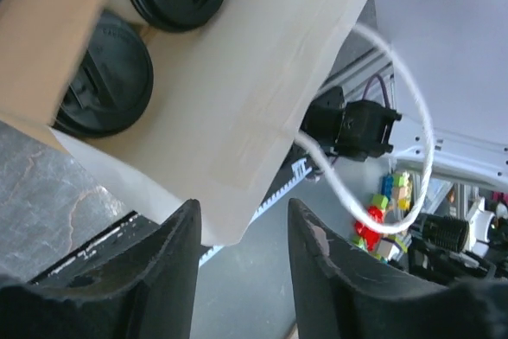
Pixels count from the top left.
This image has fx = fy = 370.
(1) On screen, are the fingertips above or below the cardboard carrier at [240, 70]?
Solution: Below.
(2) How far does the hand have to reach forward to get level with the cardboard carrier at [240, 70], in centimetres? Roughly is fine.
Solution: 13 cm.
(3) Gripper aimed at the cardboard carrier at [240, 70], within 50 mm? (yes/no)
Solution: Yes.
